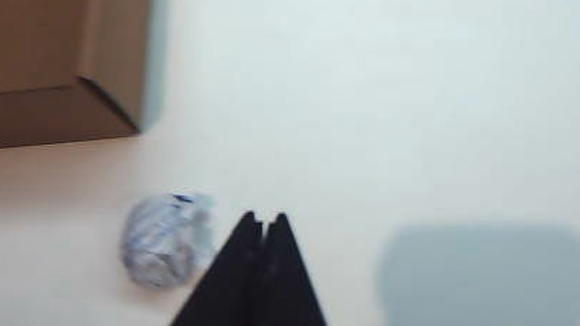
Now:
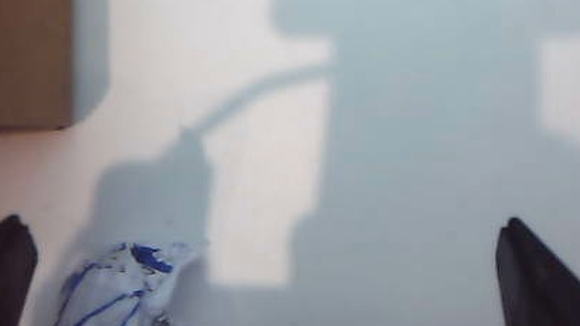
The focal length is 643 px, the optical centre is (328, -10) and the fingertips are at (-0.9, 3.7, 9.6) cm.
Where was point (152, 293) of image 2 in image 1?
[183, 209]
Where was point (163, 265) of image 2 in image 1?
[189, 199]
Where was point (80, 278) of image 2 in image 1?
[144, 203]
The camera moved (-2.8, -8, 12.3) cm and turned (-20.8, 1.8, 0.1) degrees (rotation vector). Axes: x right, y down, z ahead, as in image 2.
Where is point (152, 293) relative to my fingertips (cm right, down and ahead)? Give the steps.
Match in image 1: (183, 209)
Lens distortion: small
Without the rotation = (183, 209) rotated by (20.8, -1.8, -0.1) degrees = (170, -31)
Disparity in y = -31 - 293 = -324 px
Pixels from centre = -31 - (-10) = -21 px
Depth = (focal length * move down - pixels from centre * move ahead) / disparity = (643 * (-8) - (-21) * 12.3) / (-324) = (-5144 - (-258.3)) / (-324) = -4885.7 / (-324) = 15.1 cm
Right of the camera = (x - centre x) * depth / focal length = (152 - 328) * 15.1 / 643 = -4.1 cm
Down from the camera = (y - centre y) * depth / focal length = (293 - (-10)) * 15.1 / 643 = 7.1 cm
From the fingertips = (right, down, depth) - fingertips = (-4.1, 7.1, 15.1) - (-0.9, 3.7, 9.6) = (-3.2, 3.4, 5.5) cm
Between the fingers? no
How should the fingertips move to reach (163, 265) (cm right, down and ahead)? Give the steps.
Match in image 1: (189, 199)
Lens distortion: small
Without the rotation = (189, 199) rotated by (20.8, -1.8, -0.1) degrees = (175, -41)
Disparity in y = -41 - 265 = -306 px
Pixels from centre = -41 - (-10) = -31 px
Depth = (focal length * move down - pixels from centre * move ahead) / disparity = (643 * (-8) - (-31) * 12.3) / (-306) = (-5144 - (-381.3)) / (-306) = -4762.7 / (-306) = 15.6 cm
Right of the camera = (x - centre x) * depth / focal length = (163 - 328) * 15.6 / 643 = -4.0 cm
Down from the camera = (y - centre y) * depth / focal length = (265 - (-10)) * 15.6 / 643 = 6.7 cm
From the fingertips = (right, down, depth) - fingertips = (-4.0, 6.7, 15.6) - (-0.9, 3.7, 9.6) = (-3.1, 3.0, 6.0) cm
Between the fingers? no
